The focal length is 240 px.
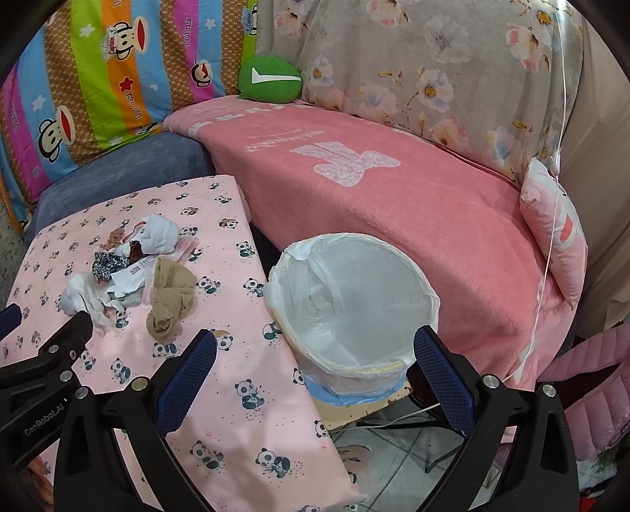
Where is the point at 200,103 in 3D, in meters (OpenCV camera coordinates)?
(-0.558, -0.777, 0.889)

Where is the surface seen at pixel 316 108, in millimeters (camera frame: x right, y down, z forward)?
(1, -776, 1029)

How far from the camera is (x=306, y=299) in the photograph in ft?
1.480

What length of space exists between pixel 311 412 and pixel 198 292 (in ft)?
0.705

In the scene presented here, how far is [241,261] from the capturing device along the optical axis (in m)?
0.359

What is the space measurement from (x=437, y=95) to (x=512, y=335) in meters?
0.857

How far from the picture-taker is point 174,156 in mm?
673

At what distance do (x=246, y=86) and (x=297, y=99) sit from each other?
0.290 meters

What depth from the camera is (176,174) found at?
0.700 m

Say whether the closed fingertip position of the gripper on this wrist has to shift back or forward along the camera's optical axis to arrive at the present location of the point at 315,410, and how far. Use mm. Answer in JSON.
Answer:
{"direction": "forward", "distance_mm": 104}

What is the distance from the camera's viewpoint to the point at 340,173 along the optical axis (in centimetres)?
50.7

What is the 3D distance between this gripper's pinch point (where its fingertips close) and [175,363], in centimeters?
7.6

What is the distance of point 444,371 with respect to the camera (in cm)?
7.8

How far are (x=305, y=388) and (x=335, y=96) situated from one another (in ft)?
3.996

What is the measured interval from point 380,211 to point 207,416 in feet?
1.364

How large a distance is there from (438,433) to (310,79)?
1.778 meters

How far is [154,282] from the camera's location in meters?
0.272

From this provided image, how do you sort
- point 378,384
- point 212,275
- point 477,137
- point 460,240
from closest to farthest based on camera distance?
point 378,384, point 212,275, point 460,240, point 477,137

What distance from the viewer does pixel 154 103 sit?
71.4 centimetres

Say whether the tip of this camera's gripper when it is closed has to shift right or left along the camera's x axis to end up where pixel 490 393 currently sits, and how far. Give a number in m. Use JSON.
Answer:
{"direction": "right", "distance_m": 0.057}

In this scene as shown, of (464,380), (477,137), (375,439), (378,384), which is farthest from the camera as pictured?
(375,439)

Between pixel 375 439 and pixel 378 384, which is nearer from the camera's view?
pixel 378 384

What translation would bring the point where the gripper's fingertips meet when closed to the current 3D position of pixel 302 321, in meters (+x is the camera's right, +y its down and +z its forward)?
(-0.029, 0.073, 0.339)

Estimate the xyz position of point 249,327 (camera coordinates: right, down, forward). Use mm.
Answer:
(-83, 76, 286)

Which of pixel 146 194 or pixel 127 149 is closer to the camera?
pixel 146 194

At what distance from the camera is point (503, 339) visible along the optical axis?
0.320 meters

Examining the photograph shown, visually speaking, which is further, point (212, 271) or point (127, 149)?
point (127, 149)
